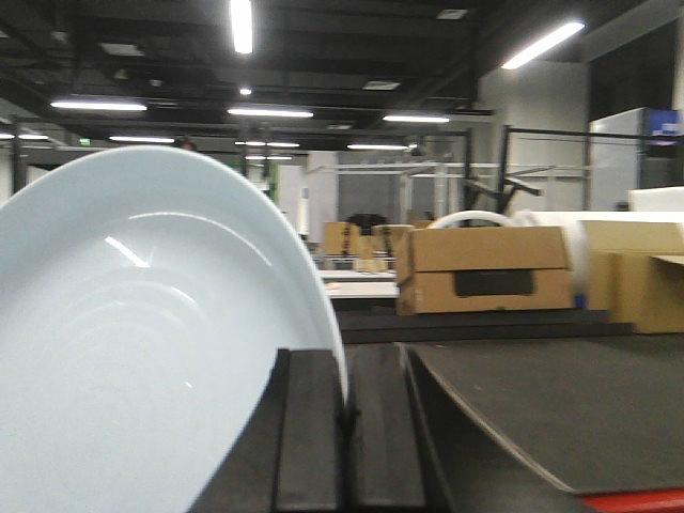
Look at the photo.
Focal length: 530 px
the plate @ (140,354) vs the point at (429,278) closest: The plate @ (140,354)
the point at (472,307) depth value: 150 centimetres
the point at (105,297) distance from lens: 18 centimetres
